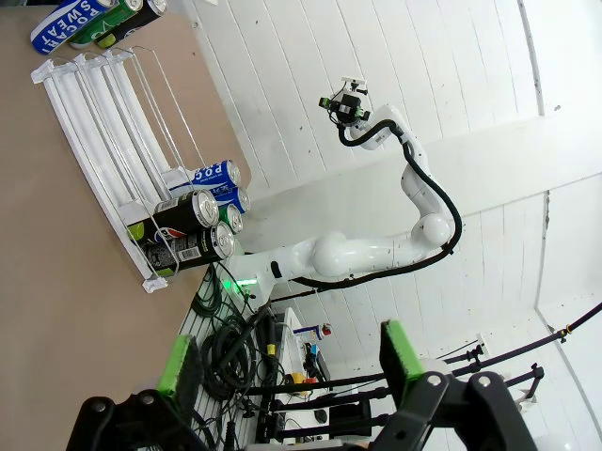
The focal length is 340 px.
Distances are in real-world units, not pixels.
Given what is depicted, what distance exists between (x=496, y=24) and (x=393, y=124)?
4.620ft

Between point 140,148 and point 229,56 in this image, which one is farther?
point 229,56

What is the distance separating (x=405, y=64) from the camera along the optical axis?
5.679ft

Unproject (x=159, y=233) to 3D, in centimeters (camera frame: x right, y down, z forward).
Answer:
(-19.3, 0.8, 44.5)

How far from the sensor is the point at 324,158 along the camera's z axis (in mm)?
2016

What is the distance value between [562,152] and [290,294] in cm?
214.1

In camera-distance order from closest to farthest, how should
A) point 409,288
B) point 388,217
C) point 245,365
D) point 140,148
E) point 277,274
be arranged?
1. point 140,148
2. point 245,365
3. point 277,274
4. point 388,217
5. point 409,288

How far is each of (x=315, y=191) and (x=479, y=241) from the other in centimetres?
122.2

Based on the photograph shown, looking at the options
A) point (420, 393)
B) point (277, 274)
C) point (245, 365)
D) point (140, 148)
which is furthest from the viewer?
point (277, 274)

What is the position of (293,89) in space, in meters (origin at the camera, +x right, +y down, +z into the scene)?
(-0.033, -0.798, 1.851)

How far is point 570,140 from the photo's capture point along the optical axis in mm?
1718

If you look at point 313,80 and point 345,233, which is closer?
point 313,80

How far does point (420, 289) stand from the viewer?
7.883 ft

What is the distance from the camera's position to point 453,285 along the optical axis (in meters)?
2.361

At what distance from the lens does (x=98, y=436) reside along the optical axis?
2.99 inches

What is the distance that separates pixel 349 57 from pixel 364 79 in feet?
0.500

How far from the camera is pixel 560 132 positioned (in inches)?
67.38

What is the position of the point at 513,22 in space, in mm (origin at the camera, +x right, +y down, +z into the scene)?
(1322, -1271, 1517)

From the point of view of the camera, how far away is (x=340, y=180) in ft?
6.707

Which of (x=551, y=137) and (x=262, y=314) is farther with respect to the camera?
(x=551, y=137)

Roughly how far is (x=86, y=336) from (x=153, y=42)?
651 millimetres

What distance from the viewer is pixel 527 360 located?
6.721 ft

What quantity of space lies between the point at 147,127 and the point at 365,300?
2.189 metres
